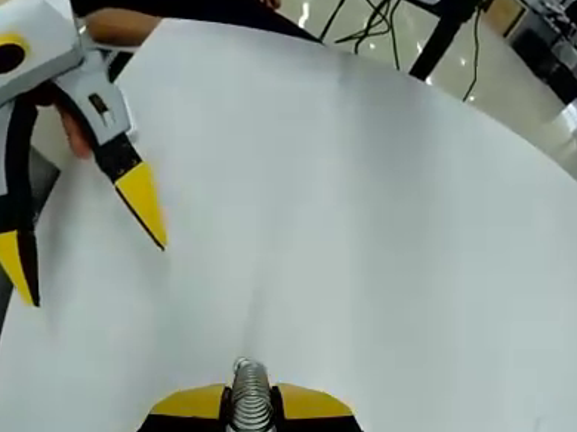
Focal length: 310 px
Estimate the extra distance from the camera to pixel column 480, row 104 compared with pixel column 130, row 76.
Approximately 60.6 in
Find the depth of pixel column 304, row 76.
Approximately 13.7 in
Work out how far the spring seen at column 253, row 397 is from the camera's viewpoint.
Approximately 3.9 in
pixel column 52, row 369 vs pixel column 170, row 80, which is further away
Pixel column 170, row 80
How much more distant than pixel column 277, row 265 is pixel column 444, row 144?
Approximately 4.8 in
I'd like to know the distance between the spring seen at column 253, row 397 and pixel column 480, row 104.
Approximately 94.4 in
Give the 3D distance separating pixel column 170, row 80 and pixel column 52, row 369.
Approximately 11.9 in
